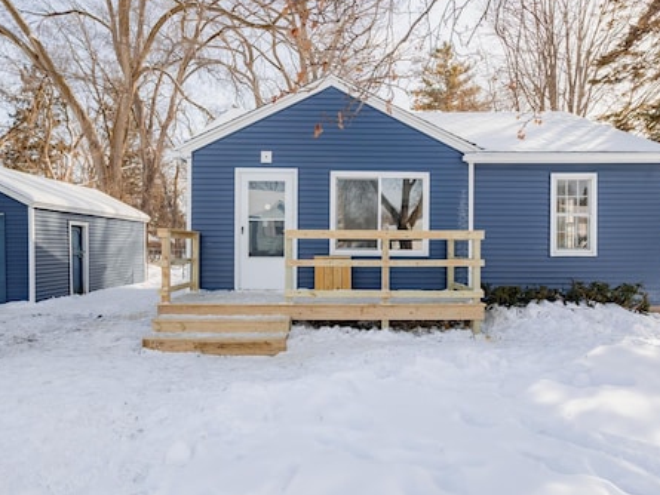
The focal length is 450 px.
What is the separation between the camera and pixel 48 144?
22606 millimetres

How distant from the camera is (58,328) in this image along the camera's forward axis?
23.0 feet

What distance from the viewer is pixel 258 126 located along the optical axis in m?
7.87

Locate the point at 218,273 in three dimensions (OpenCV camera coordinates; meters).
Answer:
(-1.92, 0.45, 7.89)

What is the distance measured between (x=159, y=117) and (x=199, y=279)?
18.0 metres

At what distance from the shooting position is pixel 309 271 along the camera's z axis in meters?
7.97

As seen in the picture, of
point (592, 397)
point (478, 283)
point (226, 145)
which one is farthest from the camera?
point (226, 145)

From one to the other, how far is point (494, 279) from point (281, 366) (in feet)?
15.9

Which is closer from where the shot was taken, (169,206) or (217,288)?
(217,288)

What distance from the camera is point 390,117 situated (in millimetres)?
7853

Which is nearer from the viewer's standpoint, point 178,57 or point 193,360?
point 193,360

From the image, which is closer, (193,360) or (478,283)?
(193,360)

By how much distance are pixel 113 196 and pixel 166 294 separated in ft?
44.8

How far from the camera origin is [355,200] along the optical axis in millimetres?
7939

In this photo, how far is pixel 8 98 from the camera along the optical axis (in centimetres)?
2266

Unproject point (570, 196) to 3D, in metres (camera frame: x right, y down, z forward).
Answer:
(4.42, -0.94, 8.06)

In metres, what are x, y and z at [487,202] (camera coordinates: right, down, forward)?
(2.85, -0.82, 8.00)

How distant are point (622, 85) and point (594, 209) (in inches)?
268

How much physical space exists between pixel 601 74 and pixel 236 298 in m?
13.4

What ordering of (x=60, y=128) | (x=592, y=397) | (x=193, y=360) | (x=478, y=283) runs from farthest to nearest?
1. (x=60, y=128)
2. (x=478, y=283)
3. (x=193, y=360)
4. (x=592, y=397)

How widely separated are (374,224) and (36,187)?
775 cm

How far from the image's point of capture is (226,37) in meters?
18.2

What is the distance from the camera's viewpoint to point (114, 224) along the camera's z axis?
12.7 m
